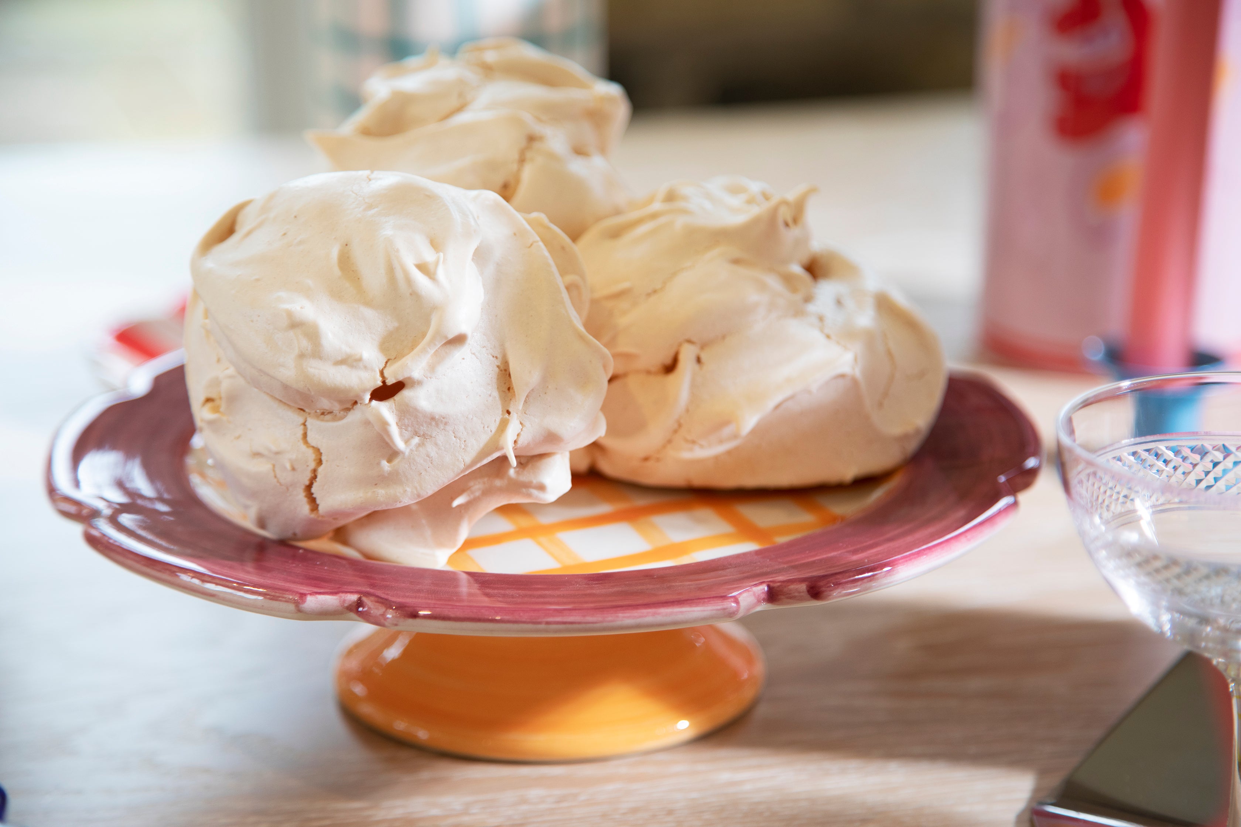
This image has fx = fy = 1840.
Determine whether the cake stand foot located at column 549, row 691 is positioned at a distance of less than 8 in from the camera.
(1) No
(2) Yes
(1)
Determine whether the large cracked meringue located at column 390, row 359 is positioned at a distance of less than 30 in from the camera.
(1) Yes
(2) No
(1)
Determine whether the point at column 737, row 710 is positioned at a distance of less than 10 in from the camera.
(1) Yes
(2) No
(2)
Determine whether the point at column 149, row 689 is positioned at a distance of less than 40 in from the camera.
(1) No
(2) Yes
(2)
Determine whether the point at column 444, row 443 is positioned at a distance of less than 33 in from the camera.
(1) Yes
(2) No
(1)
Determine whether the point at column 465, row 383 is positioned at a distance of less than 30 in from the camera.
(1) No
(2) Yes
(2)
